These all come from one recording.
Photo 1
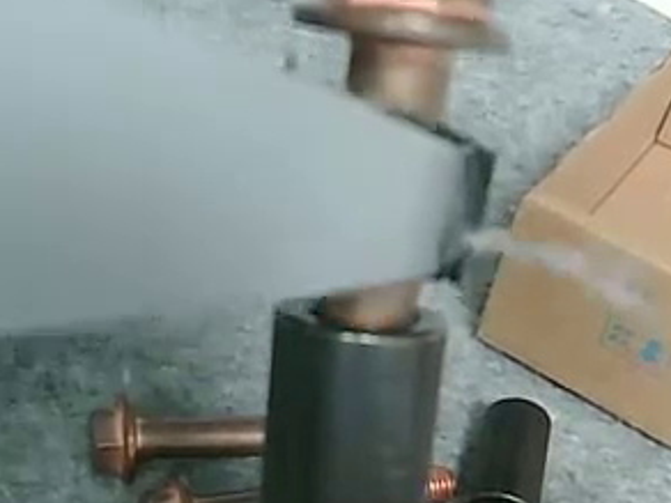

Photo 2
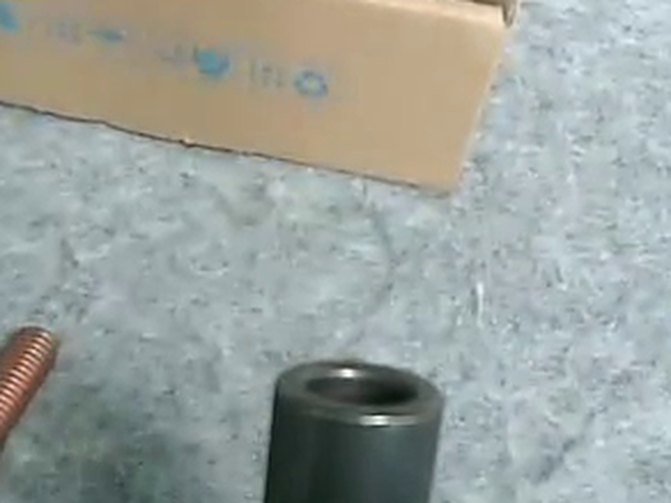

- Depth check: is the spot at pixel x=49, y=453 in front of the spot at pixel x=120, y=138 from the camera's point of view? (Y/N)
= Y
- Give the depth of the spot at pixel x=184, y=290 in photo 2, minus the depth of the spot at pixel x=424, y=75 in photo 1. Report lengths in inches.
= 4.9
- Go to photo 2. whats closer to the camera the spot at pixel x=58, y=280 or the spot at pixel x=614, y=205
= spot at pixel x=58, y=280
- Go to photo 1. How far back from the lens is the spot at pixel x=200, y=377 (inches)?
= 10.4
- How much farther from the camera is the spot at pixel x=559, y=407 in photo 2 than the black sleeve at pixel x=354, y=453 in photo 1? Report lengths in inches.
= 4.5
